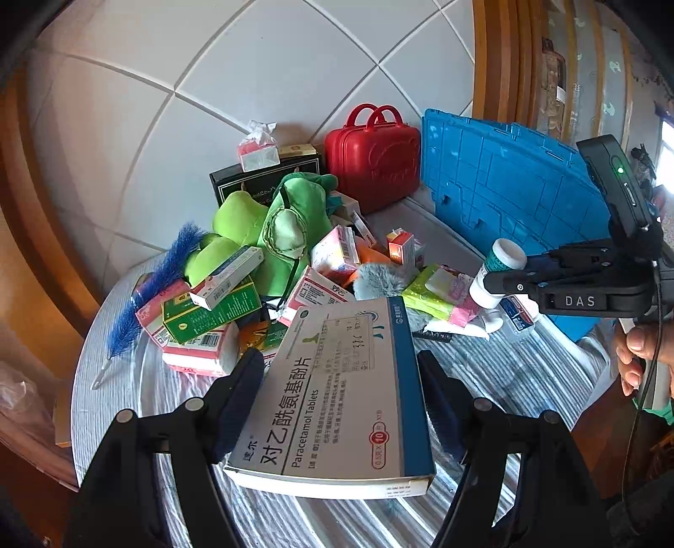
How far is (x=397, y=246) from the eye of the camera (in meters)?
0.375

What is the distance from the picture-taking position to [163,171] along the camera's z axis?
0.528 meters

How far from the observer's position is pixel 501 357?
0.366m

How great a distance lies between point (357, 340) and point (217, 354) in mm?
296

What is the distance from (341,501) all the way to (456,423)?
28.3 cm

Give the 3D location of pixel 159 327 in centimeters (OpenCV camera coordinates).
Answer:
(-31.0, 7.4, 37.0)

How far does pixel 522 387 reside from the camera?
12.54 inches

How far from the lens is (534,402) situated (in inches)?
11.57

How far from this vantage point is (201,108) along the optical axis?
1.565 ft

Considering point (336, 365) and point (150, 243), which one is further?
point (150, 243)

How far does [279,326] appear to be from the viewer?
0.410 m

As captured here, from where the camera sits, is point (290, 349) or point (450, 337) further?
point (450, 337)

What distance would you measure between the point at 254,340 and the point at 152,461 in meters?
0.344

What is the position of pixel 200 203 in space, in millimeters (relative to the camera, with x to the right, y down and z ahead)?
(-389, -235, 640)

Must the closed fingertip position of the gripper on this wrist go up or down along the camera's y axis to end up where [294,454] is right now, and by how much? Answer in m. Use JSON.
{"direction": "down", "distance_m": 0.021}

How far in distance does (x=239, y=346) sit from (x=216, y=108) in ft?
1.917

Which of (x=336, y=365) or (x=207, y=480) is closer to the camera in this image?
(x=207, y=480)

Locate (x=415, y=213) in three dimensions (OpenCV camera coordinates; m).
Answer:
(0.224, -0.204, 0.694)

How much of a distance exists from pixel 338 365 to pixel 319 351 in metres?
0.015

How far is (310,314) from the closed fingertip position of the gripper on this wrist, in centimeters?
3.7

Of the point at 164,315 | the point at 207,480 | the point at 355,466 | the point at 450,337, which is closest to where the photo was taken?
the point at 207,480

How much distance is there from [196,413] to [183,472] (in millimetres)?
25

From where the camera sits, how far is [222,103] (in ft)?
1.628

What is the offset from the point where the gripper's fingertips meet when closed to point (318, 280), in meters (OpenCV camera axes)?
(-0.026, -0.043, 0.245)

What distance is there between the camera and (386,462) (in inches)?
2.51

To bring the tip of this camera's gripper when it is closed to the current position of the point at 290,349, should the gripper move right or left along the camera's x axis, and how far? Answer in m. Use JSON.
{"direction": "left", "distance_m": 0.024}

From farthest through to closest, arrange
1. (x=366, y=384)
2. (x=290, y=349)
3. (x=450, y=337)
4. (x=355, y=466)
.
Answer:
(x=450, y=337), (x=290, y=349), (x=366, y=384), (x=355, y=466)
